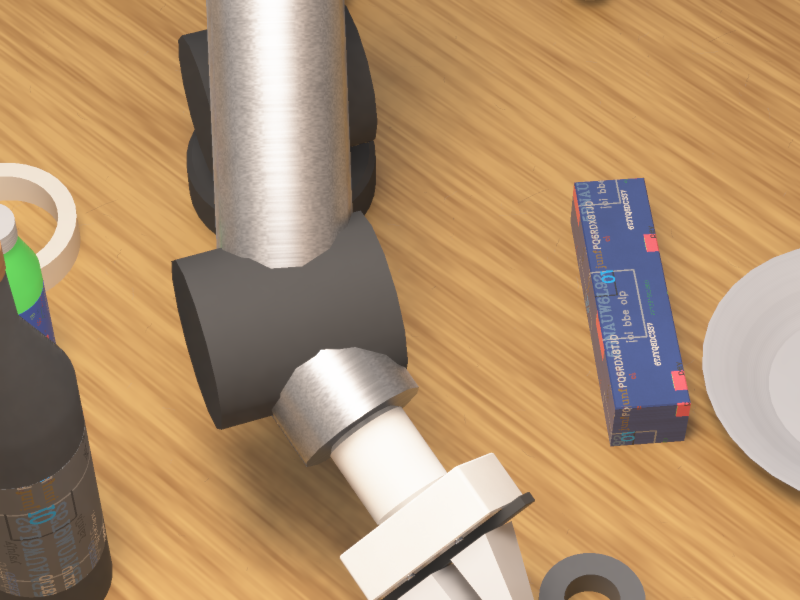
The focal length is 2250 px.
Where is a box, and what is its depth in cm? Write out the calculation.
Location: (629, 313)
Opposite edges: (588, 318), (669, 304)
Size in pixels = √((669 - 588)² + (318 - 304)²) = 82 px
Real size ≈ 5.2 cm
Distance from the camera = focal length · real size / size in pixels = 2250 · 5.2 / 82 = 142.7 cm
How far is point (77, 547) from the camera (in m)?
1.231
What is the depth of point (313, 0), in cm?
115.3
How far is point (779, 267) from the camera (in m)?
1.416
